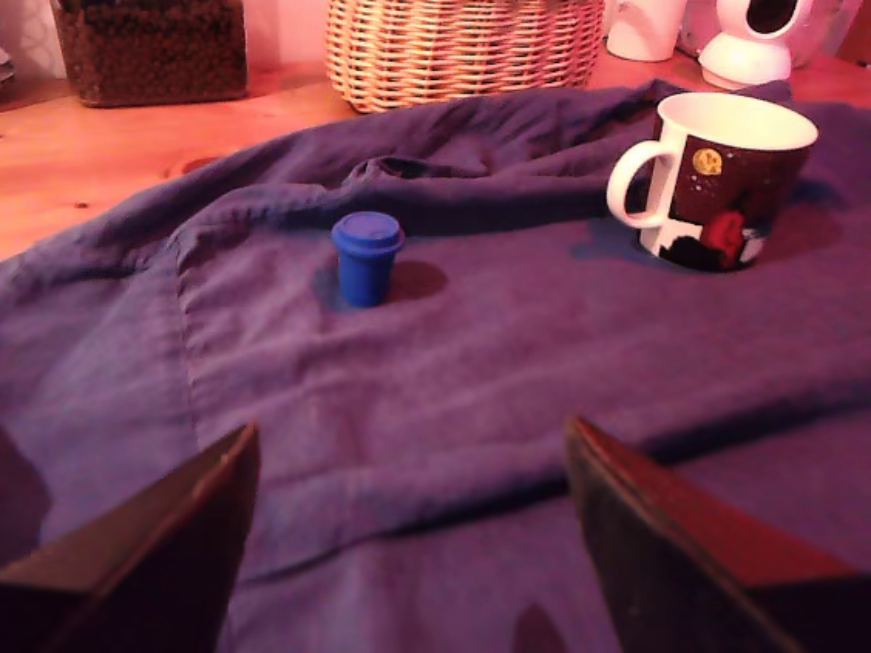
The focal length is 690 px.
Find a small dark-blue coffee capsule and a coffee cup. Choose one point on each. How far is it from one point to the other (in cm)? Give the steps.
Small dark-blue coffee capsule: pixel (369, 257), depth: about 33.4 cm
Coffee cup: pixel (725, 178), depth: about 36.8 cm
Gap across the image: about 19.1 cm
Depth gap = 36.8 - 33.4 = 3.4 cm
Total distance = sqrt(gap across the image^2 + depth gap^2) = sqrt(19.1^2 + 3.4^2) = 19.4 cm
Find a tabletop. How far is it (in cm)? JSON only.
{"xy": [346, 422], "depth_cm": 28.3}
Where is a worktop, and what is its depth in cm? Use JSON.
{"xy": [37, 207], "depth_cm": 43.2}
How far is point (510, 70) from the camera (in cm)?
51.4
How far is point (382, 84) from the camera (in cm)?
53.0
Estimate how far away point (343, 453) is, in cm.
26.7
